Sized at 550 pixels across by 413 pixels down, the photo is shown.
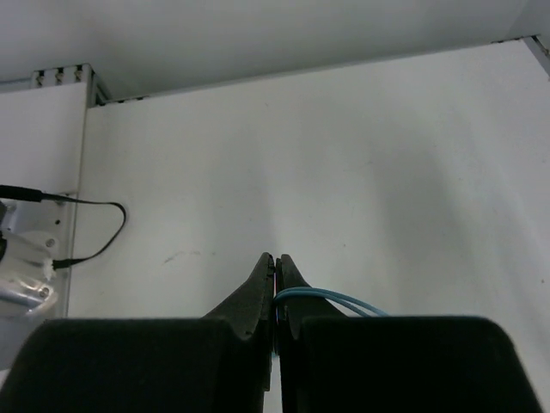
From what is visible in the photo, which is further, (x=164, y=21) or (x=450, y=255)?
(x=164, y=21)

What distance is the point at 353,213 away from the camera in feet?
1.338

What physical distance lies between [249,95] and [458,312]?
38.4 centimetres

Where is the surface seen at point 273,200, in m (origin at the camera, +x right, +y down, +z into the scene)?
(-0.004, -0.009, 0.420)

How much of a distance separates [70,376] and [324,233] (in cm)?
37.5

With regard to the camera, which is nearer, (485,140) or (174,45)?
(485,140)

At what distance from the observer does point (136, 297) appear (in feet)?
1.232

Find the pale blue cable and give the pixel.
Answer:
[331,297]

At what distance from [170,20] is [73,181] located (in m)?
0.265

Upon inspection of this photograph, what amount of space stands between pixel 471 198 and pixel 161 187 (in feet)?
1.259

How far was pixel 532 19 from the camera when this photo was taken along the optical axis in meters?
0.564

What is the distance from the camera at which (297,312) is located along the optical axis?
0.084m

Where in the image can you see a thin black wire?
[113,239]

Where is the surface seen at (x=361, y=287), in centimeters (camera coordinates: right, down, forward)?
(9.2, 8.6, 37.0)

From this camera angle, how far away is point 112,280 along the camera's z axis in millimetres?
384

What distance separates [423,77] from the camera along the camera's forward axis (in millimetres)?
498

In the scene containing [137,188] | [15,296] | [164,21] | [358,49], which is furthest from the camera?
[358,49]

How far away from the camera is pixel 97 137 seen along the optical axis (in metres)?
0.470

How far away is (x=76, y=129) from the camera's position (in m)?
0.467
